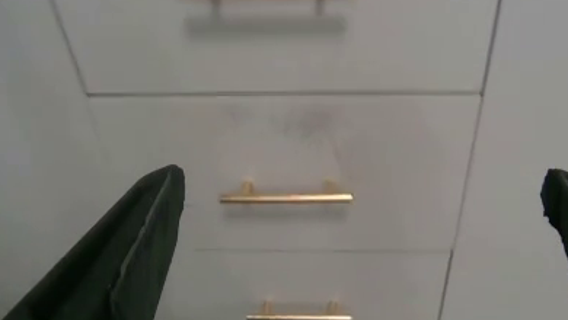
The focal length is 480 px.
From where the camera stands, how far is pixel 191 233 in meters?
0.62

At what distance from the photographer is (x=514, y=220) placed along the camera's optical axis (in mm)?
551

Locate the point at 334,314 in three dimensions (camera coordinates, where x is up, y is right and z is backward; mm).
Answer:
(-235, 76, -701)

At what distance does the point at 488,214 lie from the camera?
549 millimetres

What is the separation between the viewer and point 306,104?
0.48m

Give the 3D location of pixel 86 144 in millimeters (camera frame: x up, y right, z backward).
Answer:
(15, -211, -539)

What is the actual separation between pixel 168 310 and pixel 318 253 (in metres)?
0.28

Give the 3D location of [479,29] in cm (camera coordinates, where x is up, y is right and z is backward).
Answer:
(11.5, 17.3, -41.1)

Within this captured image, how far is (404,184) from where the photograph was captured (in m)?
0.53

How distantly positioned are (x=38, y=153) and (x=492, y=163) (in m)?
0.50

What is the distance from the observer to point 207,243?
0.63 metres

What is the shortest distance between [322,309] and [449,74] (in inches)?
16.11

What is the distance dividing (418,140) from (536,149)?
0.13m

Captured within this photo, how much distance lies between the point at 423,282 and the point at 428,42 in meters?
0.35

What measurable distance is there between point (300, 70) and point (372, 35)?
0.07 m

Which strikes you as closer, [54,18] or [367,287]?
[54,18]

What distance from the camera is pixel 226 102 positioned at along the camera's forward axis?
0.49 meters

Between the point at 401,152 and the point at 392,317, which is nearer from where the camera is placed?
the point at 401,152

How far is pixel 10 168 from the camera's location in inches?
22.57

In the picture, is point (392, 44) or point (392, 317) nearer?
point (392, 44)

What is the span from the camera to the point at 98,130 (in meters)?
0.53
